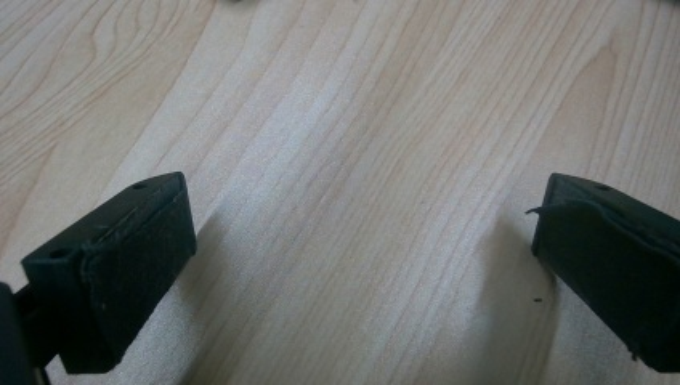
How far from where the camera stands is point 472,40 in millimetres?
124

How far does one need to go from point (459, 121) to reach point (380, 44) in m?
0.040

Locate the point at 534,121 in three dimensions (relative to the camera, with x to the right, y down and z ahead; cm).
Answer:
(6.3, -2.3, 11.1)

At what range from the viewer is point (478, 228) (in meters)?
0.098

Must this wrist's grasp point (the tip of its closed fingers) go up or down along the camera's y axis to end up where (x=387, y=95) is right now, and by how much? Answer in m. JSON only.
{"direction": "up", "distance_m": 0.034}

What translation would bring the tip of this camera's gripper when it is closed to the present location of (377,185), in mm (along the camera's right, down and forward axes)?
(1, -4, -9)

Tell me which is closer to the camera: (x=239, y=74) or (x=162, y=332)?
(x=162, y=332)

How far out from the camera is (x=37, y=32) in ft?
0.409

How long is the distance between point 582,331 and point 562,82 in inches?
3.14

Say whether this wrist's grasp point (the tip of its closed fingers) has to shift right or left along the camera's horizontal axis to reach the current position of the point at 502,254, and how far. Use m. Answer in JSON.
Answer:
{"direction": "right", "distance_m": 0.035}

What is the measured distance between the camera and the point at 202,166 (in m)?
0.104

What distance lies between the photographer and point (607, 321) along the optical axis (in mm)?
68

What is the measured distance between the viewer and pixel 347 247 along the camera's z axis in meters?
0.095

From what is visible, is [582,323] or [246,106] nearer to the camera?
[582,323]

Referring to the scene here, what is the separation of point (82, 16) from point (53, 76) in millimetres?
28

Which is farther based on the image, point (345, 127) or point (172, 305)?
point (345, 127)

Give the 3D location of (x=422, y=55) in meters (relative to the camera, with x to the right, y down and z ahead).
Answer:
(0.029, -0.048, 0.121)

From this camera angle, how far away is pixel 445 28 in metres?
0.127

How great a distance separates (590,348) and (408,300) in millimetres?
46

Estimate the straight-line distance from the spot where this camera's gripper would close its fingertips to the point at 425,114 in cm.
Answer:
3.2

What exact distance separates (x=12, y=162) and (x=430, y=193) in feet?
0.412

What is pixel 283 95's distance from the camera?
114 millimetres

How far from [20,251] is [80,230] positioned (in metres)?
0.057

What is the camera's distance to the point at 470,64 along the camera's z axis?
120 millimetres

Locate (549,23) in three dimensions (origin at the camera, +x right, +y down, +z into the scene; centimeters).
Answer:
(7.8, -6.3, 12.8)
